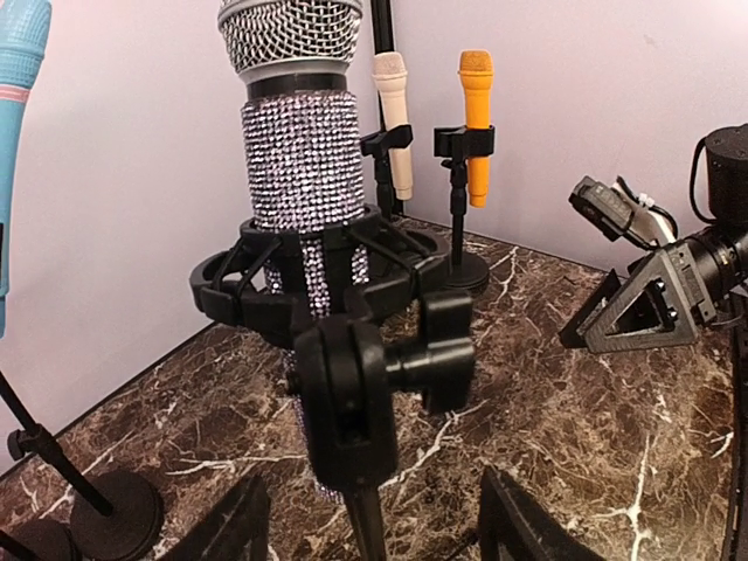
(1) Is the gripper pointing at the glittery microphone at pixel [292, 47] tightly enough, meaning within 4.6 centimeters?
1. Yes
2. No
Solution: 2. No
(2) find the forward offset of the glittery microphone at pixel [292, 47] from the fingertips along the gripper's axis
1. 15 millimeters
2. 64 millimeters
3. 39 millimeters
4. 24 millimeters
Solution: 2. 64 millimeters
